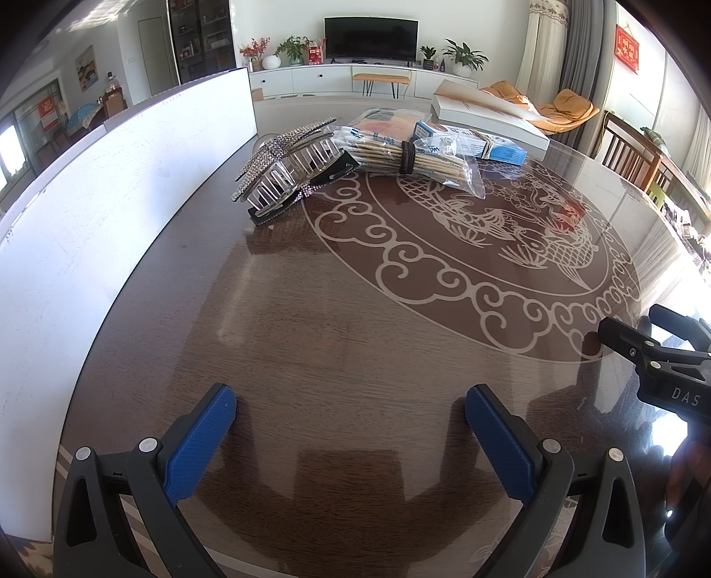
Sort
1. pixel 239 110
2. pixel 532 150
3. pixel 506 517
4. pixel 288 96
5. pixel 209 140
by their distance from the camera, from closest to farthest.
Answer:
pixel 506 517 → pixel 209 140 → pixel 239 110 → pixel 532 150 → pixel 288 96

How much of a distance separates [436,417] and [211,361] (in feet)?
0.363

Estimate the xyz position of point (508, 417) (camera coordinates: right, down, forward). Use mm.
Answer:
(56, 38, 79)

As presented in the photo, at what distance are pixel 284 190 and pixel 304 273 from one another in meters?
0.070

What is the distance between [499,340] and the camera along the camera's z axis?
0.129 meters

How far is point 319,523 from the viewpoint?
0.276 feet

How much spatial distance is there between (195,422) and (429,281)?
5.33 inches

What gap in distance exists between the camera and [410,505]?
0.288 feet

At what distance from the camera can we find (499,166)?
24.9 cm

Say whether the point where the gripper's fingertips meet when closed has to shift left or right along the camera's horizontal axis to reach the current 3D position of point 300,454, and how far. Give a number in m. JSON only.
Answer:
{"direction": "left", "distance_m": 0.020}

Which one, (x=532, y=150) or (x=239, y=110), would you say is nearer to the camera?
(x=239, y=110)

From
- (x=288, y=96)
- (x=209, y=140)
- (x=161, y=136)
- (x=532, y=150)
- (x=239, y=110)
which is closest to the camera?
(x=161, y=136)

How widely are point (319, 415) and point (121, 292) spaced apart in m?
0.170

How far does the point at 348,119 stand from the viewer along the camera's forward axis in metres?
0.321

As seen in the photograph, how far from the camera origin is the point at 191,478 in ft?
0.210

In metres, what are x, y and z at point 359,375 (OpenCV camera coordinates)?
(0.005, 0.030, 0.121)

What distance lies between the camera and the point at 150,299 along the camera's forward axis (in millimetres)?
146

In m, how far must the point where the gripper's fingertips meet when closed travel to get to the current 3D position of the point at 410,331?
0.039

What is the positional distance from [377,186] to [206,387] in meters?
0.189

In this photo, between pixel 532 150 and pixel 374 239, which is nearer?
pixel 374 239

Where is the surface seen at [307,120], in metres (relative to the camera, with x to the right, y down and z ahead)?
(-0.058, -0.270, 0.323)

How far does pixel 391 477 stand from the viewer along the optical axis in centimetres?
9.5

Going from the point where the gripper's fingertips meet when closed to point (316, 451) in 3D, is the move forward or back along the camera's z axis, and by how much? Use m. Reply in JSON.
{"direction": "back", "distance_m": 0.029}

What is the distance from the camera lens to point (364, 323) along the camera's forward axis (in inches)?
5.37

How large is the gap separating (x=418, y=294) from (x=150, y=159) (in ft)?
0.721

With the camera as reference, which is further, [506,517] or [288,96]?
[288,96]

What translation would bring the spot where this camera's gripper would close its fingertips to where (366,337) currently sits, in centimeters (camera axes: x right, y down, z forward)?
(0.9, -2.1, 0.1)
